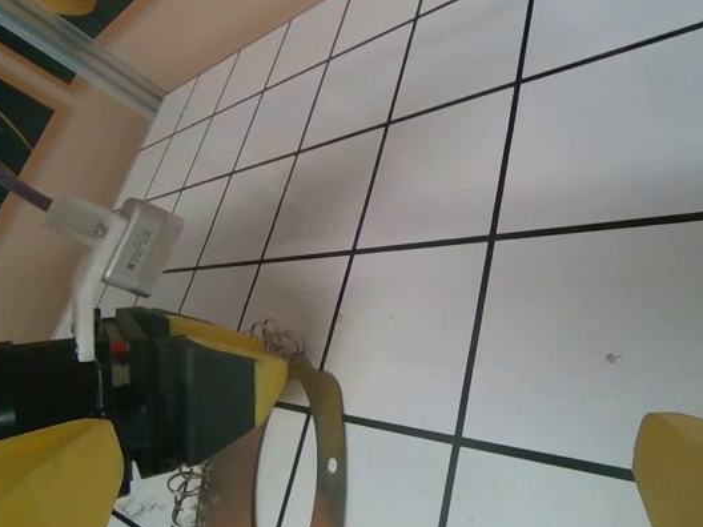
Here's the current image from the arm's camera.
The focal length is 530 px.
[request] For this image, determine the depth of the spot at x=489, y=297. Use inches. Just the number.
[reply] 9.9
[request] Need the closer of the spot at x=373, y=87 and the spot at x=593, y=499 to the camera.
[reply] spot at x=593, y=499
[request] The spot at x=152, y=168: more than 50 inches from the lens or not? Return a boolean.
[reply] False
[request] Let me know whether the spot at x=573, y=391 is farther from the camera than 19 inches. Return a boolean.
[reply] False
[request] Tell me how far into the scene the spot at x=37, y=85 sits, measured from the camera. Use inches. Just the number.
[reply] 28.5
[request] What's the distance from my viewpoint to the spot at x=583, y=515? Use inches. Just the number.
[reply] 7.3
